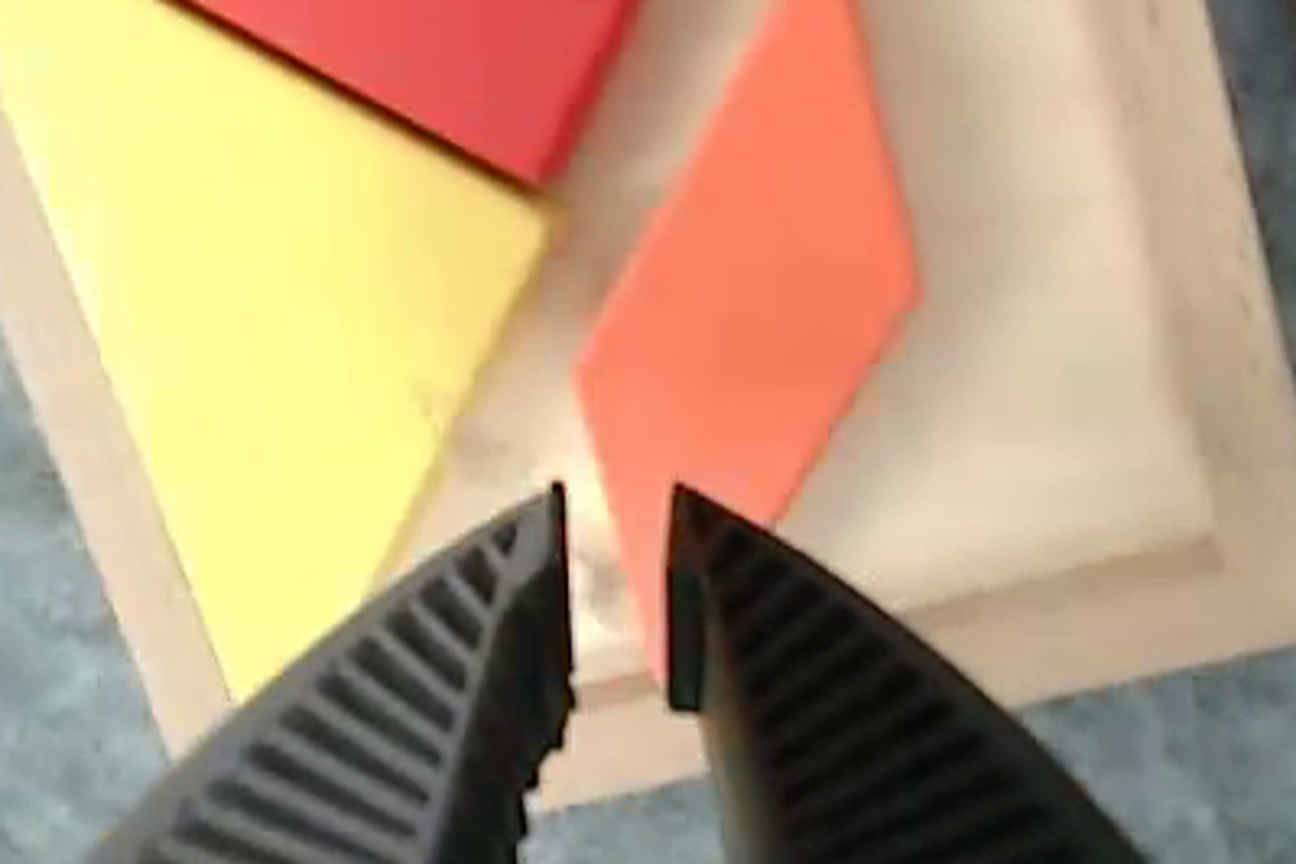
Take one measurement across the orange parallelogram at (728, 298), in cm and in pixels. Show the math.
Actual size: about 2.6 cm
Opposite edges: (637, 246), (868, 378)
Apparent size = sqrt((868 - 637)^2 + (378 - 246)^2) = 266 px
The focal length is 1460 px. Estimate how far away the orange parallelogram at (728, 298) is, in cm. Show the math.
Distance from the camera = focal length * actual size / apparent size = 1460 * 2.6 / 266 = 14.3 cm
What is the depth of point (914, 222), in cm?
14.4
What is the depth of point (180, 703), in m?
0.16
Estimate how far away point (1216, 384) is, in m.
0.14
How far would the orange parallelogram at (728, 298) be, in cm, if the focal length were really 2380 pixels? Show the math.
Distance from the camera = focal length * actual size / apparent size = 2380 * 2.6 / 266 = 23.3 cm
